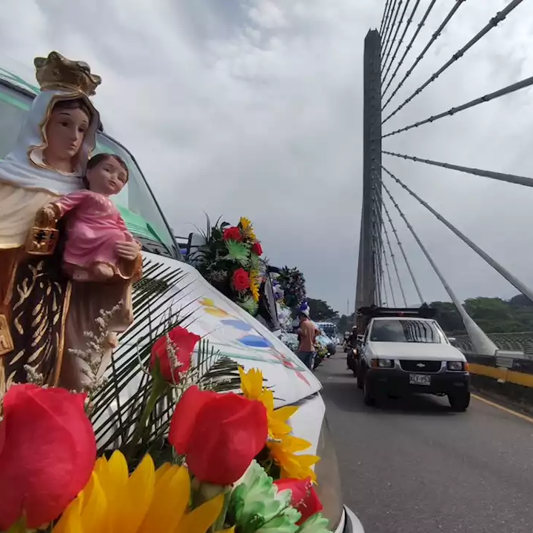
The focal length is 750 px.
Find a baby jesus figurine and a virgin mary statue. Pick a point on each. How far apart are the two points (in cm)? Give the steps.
Baby jesus figurine: pixel (96, 223), depth ≈ 106.5 cm
Virgin mary statue: pixel (1, 283), depth ≈ 100.2 cm
Difference in the image plane ≈ 14.0 cm
Depth difference = 106.5 - 100.2 = 6.3 cm
Distance = √(difference in the image plane² + depth difference²) = √(14.0² + 6.3²) = 15.4 cm
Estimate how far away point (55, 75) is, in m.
1.094
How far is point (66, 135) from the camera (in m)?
1.107
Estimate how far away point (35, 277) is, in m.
1.044
